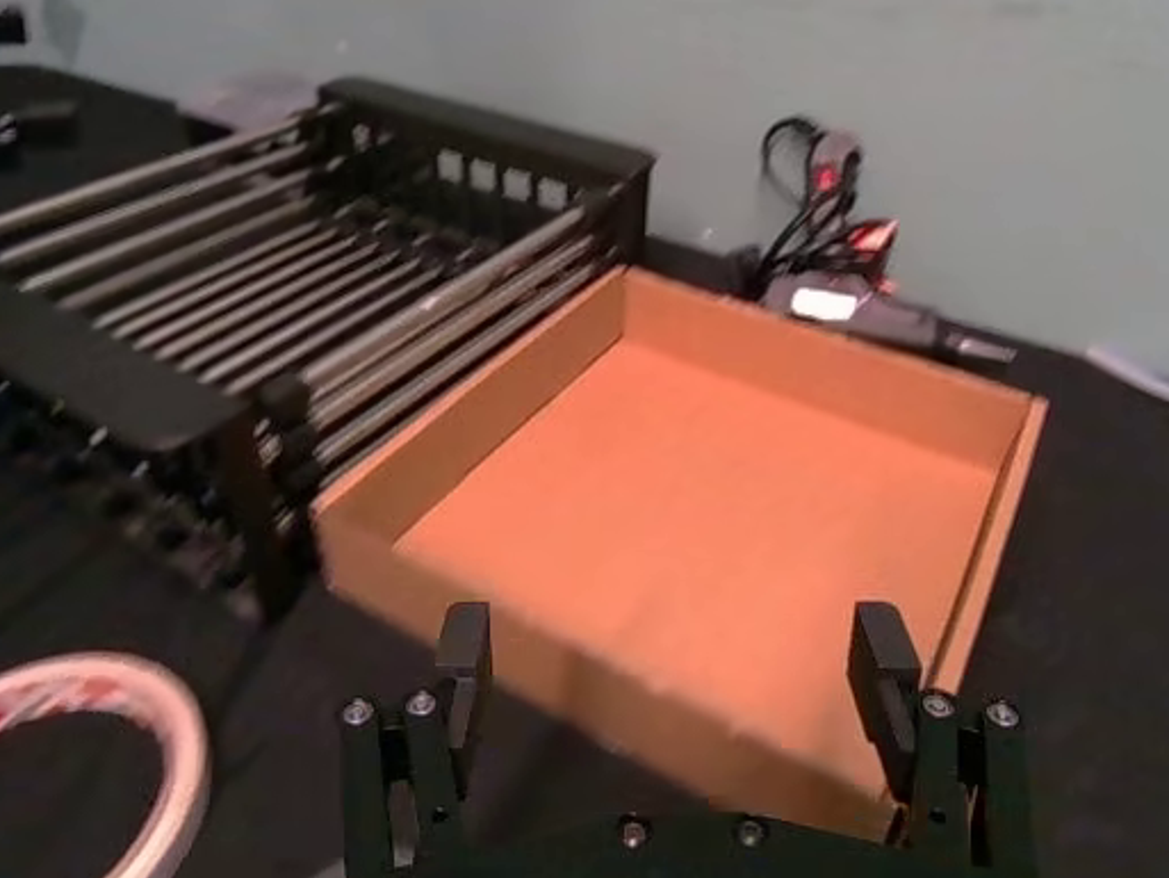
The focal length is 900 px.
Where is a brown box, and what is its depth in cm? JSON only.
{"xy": [673, 484], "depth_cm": 36.9}
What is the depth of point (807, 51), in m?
0.463
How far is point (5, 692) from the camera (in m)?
0.265
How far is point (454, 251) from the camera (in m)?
0.507
